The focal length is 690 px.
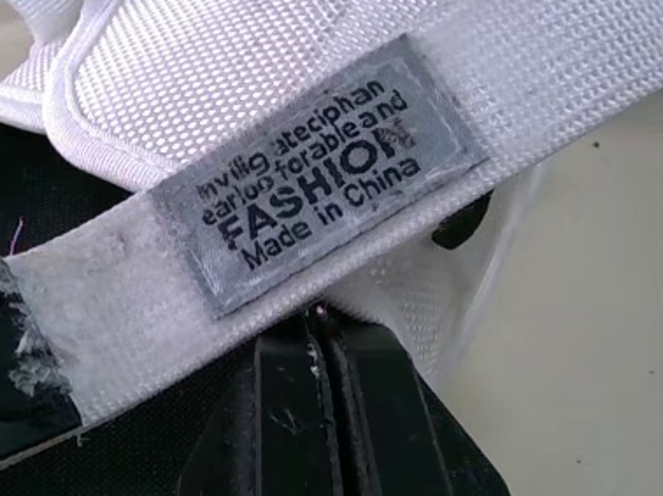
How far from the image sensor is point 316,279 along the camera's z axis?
0.255ft

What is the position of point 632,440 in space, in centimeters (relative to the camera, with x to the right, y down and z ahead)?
(5.4, 3.5, 12.9)

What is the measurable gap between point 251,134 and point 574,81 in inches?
1.45

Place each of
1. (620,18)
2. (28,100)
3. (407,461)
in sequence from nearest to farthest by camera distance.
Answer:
(407,461) < (620,18) < (28,100)

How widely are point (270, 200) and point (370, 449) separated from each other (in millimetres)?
30

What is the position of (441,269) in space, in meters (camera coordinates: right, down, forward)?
(0.016, 0.003, 0.102)

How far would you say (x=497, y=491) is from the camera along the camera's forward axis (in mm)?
66

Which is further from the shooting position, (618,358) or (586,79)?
(618,358)

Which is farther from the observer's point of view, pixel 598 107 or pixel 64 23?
pixel 64 23

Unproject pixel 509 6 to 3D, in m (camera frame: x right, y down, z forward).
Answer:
(0.020, -0.027, 0.082)

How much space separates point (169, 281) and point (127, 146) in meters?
0.03

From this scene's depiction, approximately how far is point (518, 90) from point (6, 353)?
2.56 inches

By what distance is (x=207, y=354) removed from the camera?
3.03 inches

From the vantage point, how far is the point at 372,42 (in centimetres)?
9.5

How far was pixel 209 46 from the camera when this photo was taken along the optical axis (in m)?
0.10

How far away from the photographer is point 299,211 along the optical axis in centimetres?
7.8

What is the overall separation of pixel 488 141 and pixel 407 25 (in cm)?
1.8

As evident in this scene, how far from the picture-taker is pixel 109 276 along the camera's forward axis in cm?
7.7

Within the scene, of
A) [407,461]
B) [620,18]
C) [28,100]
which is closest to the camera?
[407,461]

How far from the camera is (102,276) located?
0.08m

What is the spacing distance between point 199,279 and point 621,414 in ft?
0.30

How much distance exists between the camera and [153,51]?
0.344 ft

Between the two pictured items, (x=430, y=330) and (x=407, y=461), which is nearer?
(x=407, y=461)
